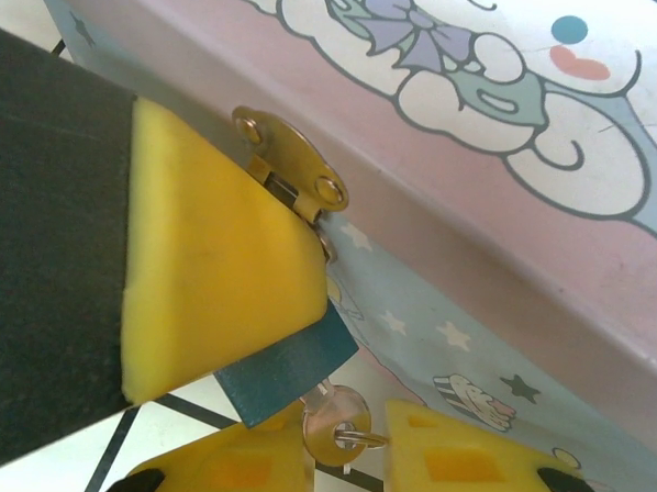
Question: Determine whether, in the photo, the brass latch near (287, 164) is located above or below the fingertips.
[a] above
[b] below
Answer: [a]

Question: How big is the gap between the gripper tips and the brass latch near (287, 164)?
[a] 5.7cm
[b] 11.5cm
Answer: [a]

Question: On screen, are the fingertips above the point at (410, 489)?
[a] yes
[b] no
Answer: [a]

